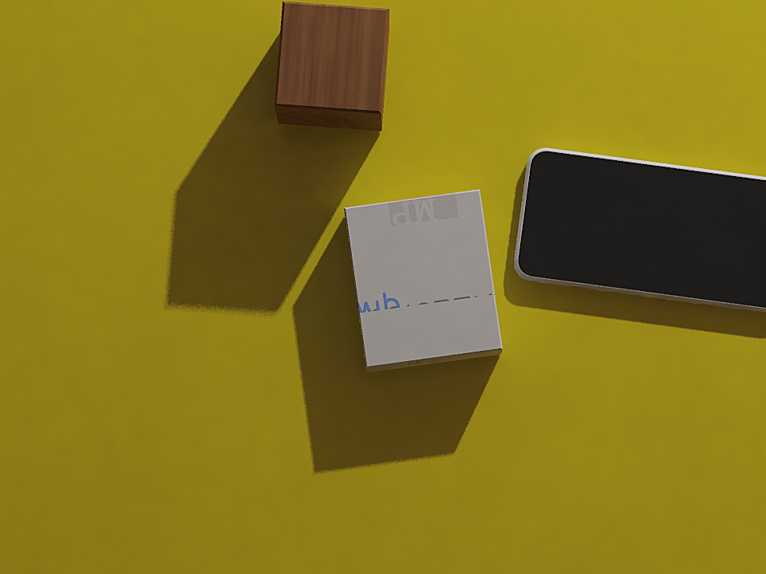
Q1. Distance of the box located at column 423, row 281 from the lens?
A1. 1.56 m

Q2. From this vantage point, how far off is the cube located at column 332, row 65?
A2. 1.55 m

Q3. Roughly how far is the box located at column 423, row 281 from the cube located at column 332, row 65 in the actual scene?
A3. 0.12 m

Q4. What's the camera depth reading for the surface at column 693, row 290?
A4. 1.58 m

Q5. Depth to the surface at column 329, row 342, please.
A5. 1.59 m

Q6. what is distance of the surface at column 521, row 420 to the camera
A6. 1.58 m

Q7. The surface at column 693, row 290 from the surface at column 329, row 342, distance?
A7. 0.19 m

Q8. Work out how far the surface at column 355, row 414 is from the surface at column 446, row 302.
A8. 0.08 m

